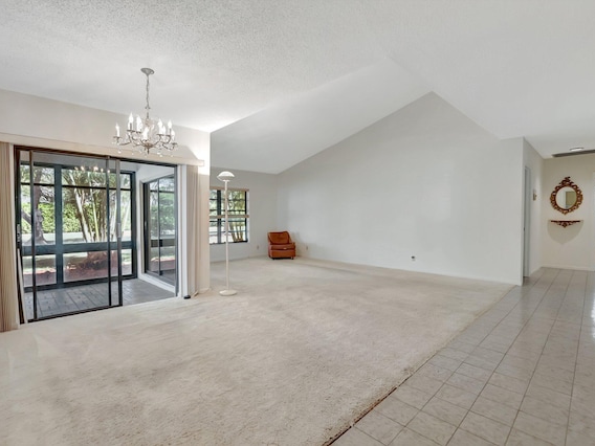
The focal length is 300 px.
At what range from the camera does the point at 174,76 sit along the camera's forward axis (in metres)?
3.17

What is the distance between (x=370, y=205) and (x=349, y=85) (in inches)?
128

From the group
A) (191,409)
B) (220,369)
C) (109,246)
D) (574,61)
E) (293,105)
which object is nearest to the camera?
(191,409)

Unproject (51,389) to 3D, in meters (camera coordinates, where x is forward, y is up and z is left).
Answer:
(2.21, -1.28, 1.88)

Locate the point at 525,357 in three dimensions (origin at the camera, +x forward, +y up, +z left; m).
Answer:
(2.89, -1.24, -2.10)

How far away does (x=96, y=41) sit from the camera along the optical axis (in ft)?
8.11

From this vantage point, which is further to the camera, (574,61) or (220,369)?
(574,61)

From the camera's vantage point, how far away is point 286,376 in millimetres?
2477

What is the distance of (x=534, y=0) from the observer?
91.8 inches

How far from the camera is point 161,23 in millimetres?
2297

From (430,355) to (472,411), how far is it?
82cm

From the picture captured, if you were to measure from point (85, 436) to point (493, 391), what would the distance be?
282 centimetres

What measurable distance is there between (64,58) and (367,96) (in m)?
5.21

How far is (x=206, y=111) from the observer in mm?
4152

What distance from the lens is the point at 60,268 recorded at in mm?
4723

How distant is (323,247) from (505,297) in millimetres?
4844

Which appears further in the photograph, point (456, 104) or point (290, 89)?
point (456, 104)

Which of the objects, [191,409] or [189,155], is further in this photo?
[189,155]

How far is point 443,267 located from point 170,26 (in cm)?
659

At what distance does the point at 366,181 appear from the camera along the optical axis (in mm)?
8039

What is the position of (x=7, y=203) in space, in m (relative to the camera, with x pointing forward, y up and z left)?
(3.31, 0.22, 3.35)

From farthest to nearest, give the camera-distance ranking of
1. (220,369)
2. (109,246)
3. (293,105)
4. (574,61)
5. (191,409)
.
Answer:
1. (293,105)
2. (109,246)
3. (574,61)
4. (220,369)
5. (191,409)

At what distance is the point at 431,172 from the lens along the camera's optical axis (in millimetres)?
6934
